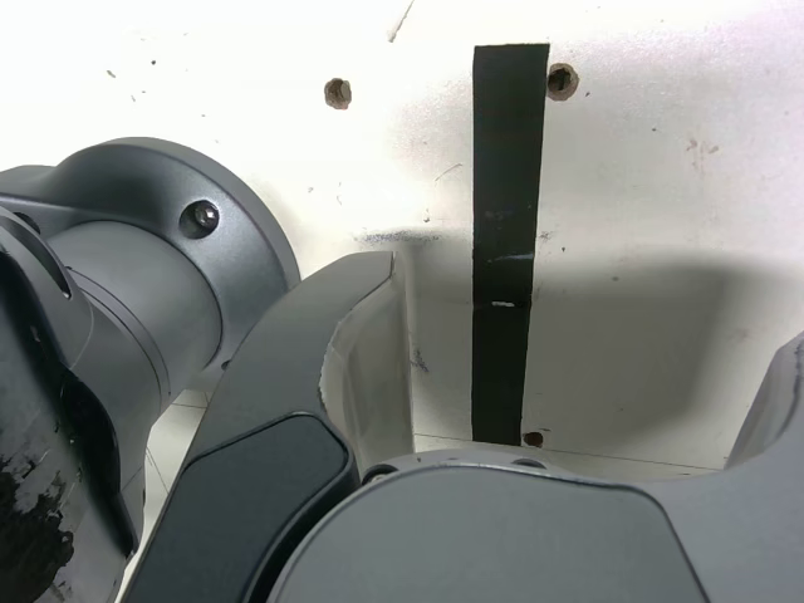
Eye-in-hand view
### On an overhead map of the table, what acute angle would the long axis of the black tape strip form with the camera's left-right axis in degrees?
86

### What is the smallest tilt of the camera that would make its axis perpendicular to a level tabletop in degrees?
33

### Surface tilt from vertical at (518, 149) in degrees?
90

